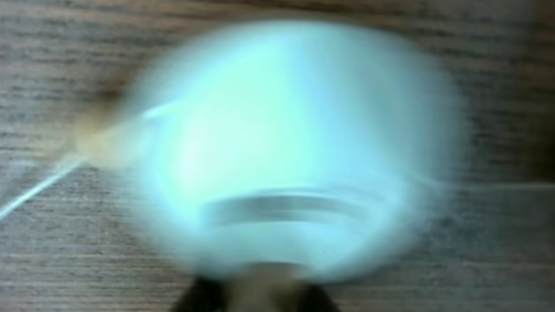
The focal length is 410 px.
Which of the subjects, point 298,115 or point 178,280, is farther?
point 178,280

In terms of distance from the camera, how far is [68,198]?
0.08 metres

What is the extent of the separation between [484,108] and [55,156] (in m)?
0.08

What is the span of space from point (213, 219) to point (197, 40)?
35mm

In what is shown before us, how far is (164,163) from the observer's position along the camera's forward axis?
0.07m

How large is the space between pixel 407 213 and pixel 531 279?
45 mm

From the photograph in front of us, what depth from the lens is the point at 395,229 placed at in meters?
0.09

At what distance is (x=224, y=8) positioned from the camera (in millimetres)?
64

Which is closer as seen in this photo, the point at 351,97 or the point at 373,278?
the point at 351,97

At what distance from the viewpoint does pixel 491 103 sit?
7.9 cm

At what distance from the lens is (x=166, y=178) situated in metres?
0.08

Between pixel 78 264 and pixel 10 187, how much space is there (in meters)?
0.02

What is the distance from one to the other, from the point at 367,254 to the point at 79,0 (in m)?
0.07

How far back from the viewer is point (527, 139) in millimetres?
84

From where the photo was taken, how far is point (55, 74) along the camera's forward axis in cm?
6.6

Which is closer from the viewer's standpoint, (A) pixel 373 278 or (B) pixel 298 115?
(B) pixel 298 115

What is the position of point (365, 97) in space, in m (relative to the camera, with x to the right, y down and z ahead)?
(0.015, -0.010, 0.073)

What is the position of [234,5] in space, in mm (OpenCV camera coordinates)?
(-7, -23, 64)

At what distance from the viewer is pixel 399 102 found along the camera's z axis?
0.245 ft

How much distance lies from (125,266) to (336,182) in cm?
5.0

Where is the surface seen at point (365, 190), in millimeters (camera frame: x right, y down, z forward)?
(17, 7, 82)
